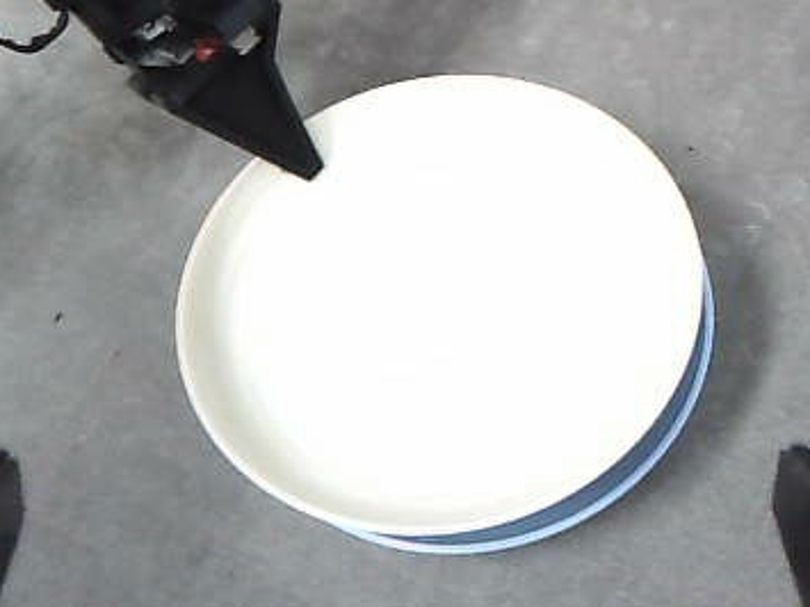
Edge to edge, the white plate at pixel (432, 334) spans 20.0 centimeters.
